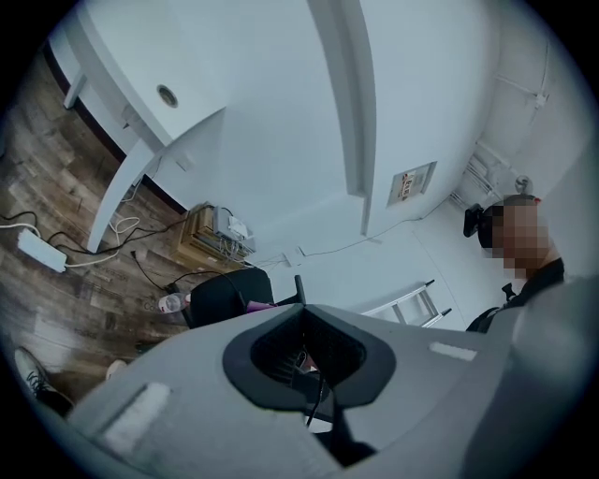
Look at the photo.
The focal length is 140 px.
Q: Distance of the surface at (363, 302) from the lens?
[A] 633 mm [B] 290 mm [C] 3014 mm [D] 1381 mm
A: [D]
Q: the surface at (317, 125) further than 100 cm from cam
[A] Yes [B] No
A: [B]
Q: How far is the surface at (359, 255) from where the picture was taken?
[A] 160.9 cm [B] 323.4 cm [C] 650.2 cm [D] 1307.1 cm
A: [A]
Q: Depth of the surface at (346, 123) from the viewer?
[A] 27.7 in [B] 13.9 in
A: [A]
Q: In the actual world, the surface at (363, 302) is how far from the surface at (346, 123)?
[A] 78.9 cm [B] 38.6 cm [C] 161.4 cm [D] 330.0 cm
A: [C]
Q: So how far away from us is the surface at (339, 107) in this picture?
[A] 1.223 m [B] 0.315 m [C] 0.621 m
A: [C]
